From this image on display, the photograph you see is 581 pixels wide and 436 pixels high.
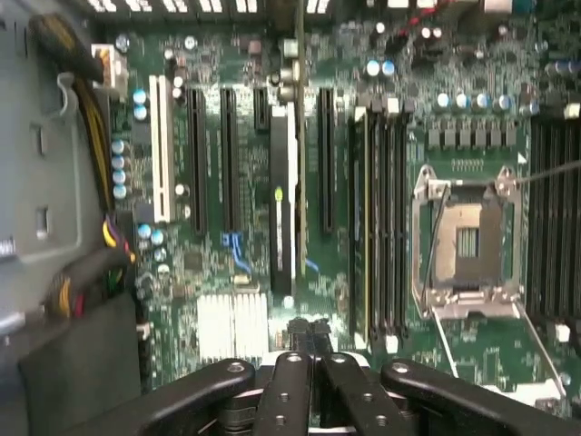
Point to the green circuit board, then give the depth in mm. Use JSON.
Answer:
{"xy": [471, 100], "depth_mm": 234}

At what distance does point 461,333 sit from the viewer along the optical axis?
0.24m

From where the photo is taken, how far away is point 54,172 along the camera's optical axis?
177 millimetres

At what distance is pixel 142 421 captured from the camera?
0.254 ft

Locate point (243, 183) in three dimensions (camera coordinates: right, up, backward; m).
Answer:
(-0.029, 0.025, -0.230)

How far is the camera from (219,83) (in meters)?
0.23

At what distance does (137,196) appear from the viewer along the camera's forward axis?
22.5 centimetres

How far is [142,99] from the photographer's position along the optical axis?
0.707ft

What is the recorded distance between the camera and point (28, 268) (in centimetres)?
15.6

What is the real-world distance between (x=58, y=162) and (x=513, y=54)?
28.3cm

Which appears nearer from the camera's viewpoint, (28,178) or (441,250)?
(28,178)

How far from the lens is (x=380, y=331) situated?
0.23m

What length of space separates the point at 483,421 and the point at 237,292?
0.17 metres

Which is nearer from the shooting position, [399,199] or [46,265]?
[46,265]

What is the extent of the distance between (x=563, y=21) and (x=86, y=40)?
304mm

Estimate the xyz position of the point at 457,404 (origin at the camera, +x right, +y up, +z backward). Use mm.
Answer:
(42, -45, -87)

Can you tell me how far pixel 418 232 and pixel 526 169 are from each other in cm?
8.7

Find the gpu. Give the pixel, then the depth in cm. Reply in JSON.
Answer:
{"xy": [281, 181], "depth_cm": 15.6}
